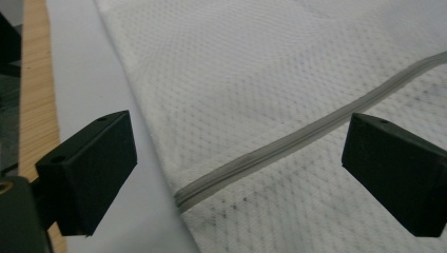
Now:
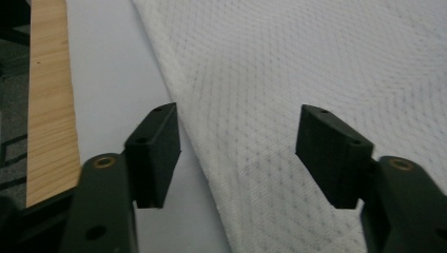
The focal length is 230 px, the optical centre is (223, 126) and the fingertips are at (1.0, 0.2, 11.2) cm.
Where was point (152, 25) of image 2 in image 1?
[113, 28]
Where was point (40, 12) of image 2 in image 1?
[30, 32]
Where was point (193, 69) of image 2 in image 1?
[144, 55]
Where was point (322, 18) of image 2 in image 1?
[245, 12]
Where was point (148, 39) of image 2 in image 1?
[111, 40]
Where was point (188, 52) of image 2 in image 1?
[141, 45]
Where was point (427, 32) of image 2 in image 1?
[321, 14]
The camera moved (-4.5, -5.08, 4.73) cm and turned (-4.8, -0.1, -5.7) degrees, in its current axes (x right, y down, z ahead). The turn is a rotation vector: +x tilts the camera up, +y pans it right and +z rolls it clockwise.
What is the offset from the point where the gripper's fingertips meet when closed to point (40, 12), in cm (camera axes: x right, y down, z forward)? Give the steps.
Match in image 1: (30, 32)
Lens distortion: small
Corrected for the turn = (30, 32) rotated by (4.8, 0.1, 5.7) degrees = (34, -11)
Disparity in y = -11 - 12 = -23 px
Pixels from centre = -11 - 126 = -137 px
Depth = (focal length * move down - pixels from centre * move ahead) / disparity = (230 * (-5.08) - (-137) * 4.73) / (-23) = (-1168.4 - (-648.01)) / (-23) = -520.39 / (-23) = 22.6 cm
Right of the camera ≈ -18.2 cm
Down from the camera ≈ -11.4 cm
Offset = (right, down, depth) - fingertips = (-18.2, -11.4, 22.6) - (1.0, 0.2, 11.2) = (-19.2, -11.6, 11.4) cm
Is that point where the fingertips would close? no
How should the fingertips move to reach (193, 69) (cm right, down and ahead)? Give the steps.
Match in image 1: (144, 55)
Lens distortion: small
Corrected for the turn = (144, 55) rotated by (4.8, 0.1, 5.7) degrees = (151, 26)
Disparity in y = 26 - 69 = -43 px
Pixels from centre = 26 - 126 = -100 px
Depth = (focal length * move down - pixels from centre * move ahead) / disparity = (230 * (-5.08) - (-100) * 4.73) / (-43) = (-1168.4 - (-473)) / (-43) = -695.4 / (-43) = 16.2 cm
Right of the camera = (x - centre x) * depth / focal length = (193 - 223) * 16.2 / 230 = -2.1 cm
Down from the camera = (y - centre y) * depth / focal length = (69 - 126) * 16.2 / 230 = -4.0 cm
Offset = (right, down, depth) - fingertips = (-2.1, -4.0, 16.2) - (1.0, 0.2, 11.2) = (-3.1, -4.2, 5.0) cm
Is that point where the fingertips would close? no
